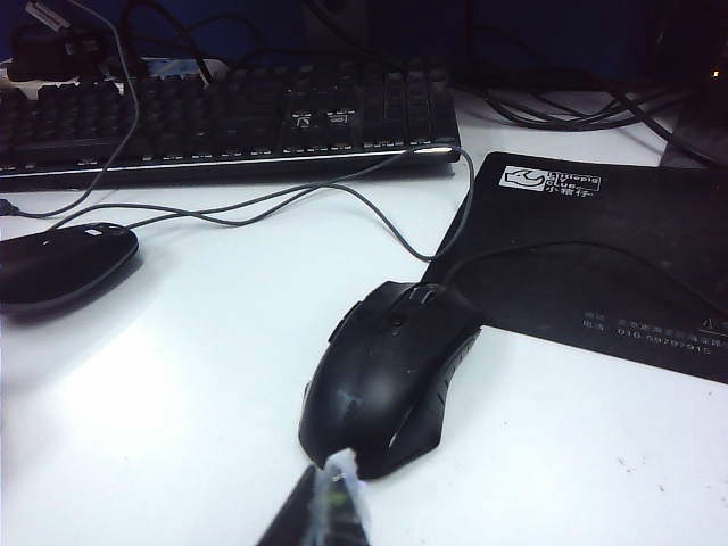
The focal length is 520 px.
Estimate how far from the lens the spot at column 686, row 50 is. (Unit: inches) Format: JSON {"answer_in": 20.3}
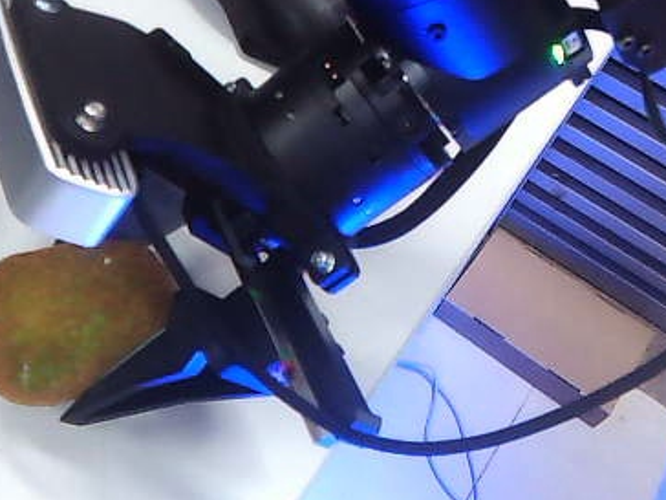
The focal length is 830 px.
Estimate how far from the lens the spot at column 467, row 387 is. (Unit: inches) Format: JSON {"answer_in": 46.9}
